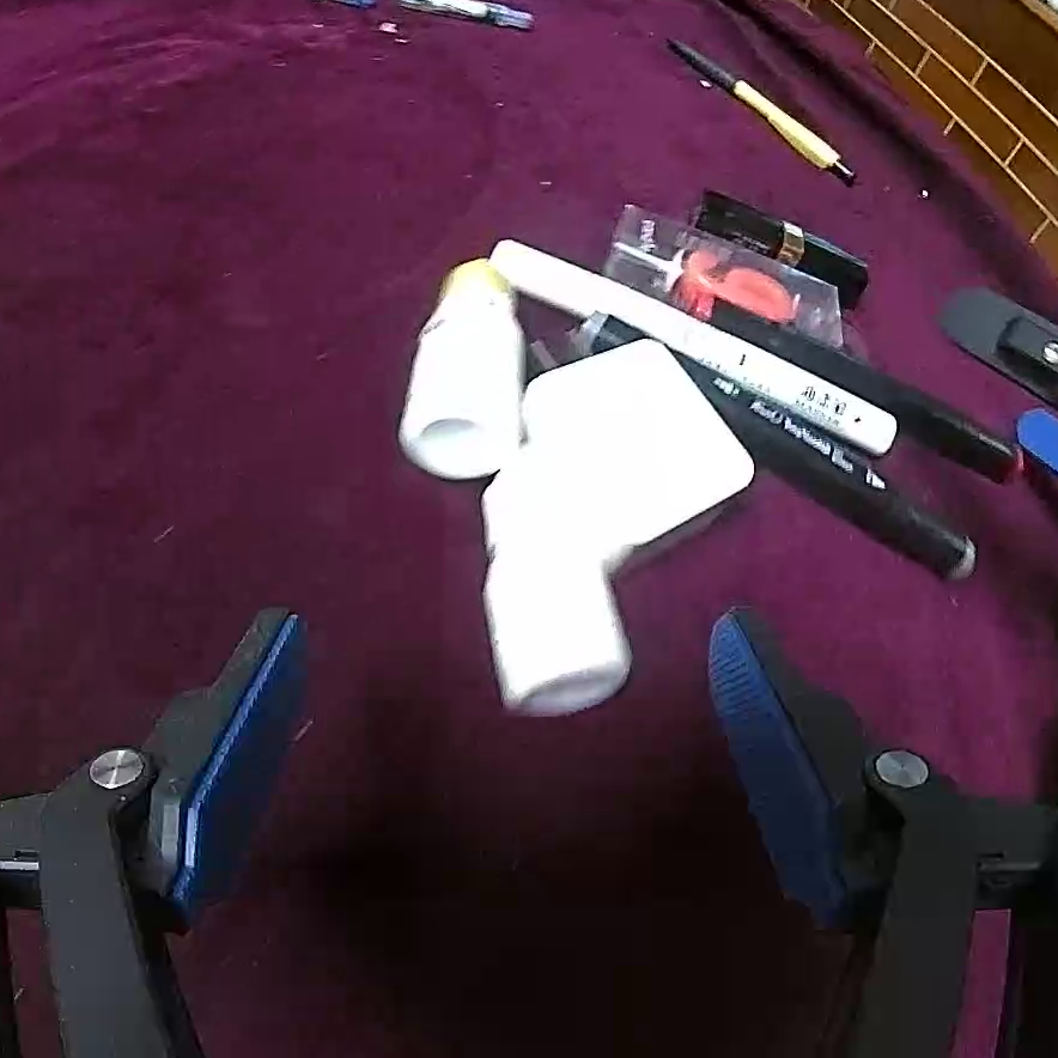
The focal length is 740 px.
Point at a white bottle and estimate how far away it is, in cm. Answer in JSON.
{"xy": [462, 395], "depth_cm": 17.5}
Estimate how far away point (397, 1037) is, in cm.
11.3
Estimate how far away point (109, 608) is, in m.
0.149
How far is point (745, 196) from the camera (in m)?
0.297
